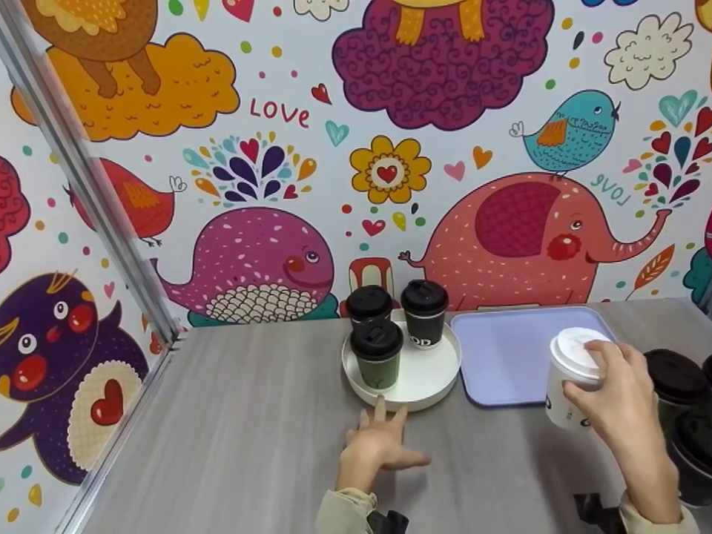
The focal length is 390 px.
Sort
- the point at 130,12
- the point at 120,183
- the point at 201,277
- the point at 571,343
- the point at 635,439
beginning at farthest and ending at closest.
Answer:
1. the point at 201,277
2. the point at 120,183
3. the point at 130,12
4. the point at 571,343
5. the point at 635,439

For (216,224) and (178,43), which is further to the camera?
(216,224)

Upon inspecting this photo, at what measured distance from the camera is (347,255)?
0.792 metres

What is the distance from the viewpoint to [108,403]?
0.752 metres

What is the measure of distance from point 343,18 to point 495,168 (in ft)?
1.124

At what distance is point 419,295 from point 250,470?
39.5 centimetres

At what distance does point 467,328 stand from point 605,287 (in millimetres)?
317

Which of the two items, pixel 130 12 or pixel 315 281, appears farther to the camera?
pixel 315 281

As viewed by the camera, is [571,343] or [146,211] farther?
[146,211]

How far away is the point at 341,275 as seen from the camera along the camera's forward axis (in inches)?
32.21

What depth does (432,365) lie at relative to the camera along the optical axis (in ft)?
2.350

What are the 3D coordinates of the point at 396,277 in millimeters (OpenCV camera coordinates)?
(86, 21, 817)

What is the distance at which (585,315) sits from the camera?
0.786 meters

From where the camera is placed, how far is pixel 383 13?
54.6 cm

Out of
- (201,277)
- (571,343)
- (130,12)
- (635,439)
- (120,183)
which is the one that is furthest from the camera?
(201,277)

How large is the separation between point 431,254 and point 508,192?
0.188 metres

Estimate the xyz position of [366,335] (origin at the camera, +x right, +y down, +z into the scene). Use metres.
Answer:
(0.018, 0.112, 0.631)

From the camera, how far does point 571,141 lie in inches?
24.90

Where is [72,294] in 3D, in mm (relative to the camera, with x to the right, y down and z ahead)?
(-488, 48, 690)

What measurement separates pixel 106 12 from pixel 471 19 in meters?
0.524

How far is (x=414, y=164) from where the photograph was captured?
67.4cm

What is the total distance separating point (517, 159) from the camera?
65.5 centimetres

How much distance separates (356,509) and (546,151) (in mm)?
606
